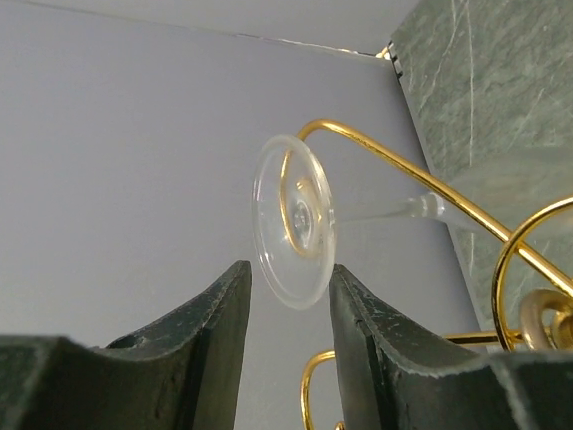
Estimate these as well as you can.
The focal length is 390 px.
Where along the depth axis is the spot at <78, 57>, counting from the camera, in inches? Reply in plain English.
In camera coordinates, the spot at <78, 57> has a depth of 16.5 inches.
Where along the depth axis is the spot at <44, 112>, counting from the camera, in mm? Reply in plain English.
The spot at <44, 112> sits 384 millimetres from the camera.
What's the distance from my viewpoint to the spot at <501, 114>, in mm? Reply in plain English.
The spot at <501, 114> sits 434 millimetres from the camera.
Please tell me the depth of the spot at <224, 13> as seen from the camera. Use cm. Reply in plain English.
The estimated depth of the spot at <224, 13> from the camera is 48.9 centimetres.
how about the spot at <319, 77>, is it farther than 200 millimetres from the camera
yes
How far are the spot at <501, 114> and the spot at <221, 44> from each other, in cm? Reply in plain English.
The vector from the spot at <501, 114> to the spot at <221, 44> has a length of 34.9 centimetres.
